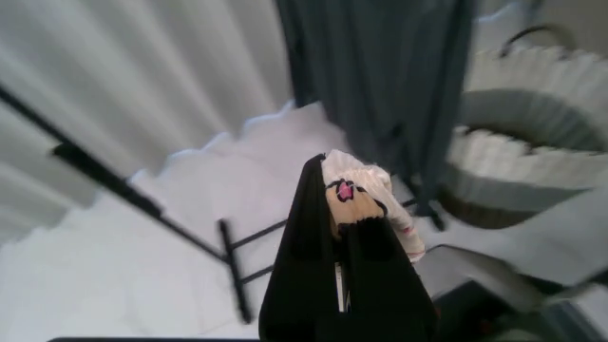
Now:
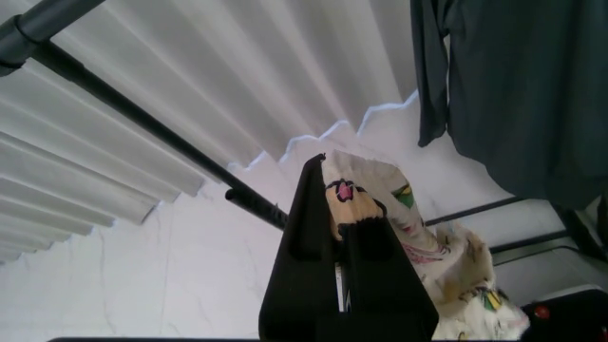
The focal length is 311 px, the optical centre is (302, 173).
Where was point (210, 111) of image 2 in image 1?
[68, 119]
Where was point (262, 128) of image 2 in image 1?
[135, 140]
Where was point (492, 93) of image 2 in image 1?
[313, 47]
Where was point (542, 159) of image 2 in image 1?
[366, 110]
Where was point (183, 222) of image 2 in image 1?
[38, 261]
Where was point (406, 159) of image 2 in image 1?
[284, 160]
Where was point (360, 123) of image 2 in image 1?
[240, 133]
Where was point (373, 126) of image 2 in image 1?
[253, 135]
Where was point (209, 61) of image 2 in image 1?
[61, 58]
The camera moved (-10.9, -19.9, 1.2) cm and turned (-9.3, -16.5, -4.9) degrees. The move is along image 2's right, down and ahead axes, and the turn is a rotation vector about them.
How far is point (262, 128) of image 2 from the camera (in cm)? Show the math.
In image 1: (135, 140)
Lens distortion: small
With the camera's turn undone = (135, 140) rotated by (9.3, 16.5, 4.9) degrees = (239, 84)
Disparity in y = 84 - 128 = -44 px
Pixels from centre = 84 - 173 = -89 px
Depth = (focal length × move down - pixels from centre × move ahead) / disparity = (311 × (-19.9) - (-89) × 1.2) / (-44) = (-6188.9 - (-106.8)) / (-44) = -6082.1 / (-44) = 138.2 cm
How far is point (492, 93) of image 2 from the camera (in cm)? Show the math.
In image 1: (313, 47)
Lens distortion: small
With the camera's turn undone = (313, 47) rotated by (9.3, 16.5, 4.9) degrees = (427, -21)
Disparity in y = -21 - 93 = -114 px
Pixels from centre = -21 - 173 = -194 px
Depth = (focal length × move down - pixels from centre × move ahead) / disparity = (311 × (-19.9) - (-194) × 1.2) / (-114) = (-6188.9 - (-232.8)) / (-114) = -5956.1 / (-114) = 52.2 cm
